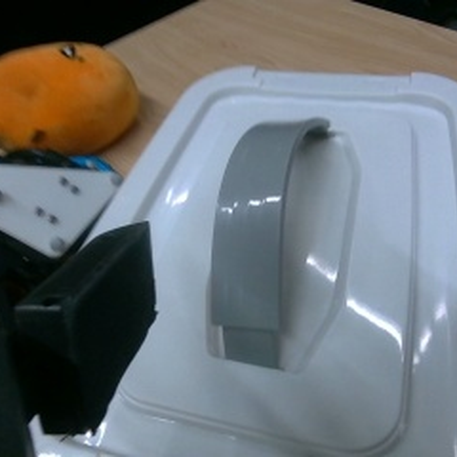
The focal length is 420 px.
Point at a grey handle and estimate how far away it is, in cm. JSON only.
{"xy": [267, 237], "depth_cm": 13.4}
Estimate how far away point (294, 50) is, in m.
0.53
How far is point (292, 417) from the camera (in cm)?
13.4
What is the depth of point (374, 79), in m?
0.23
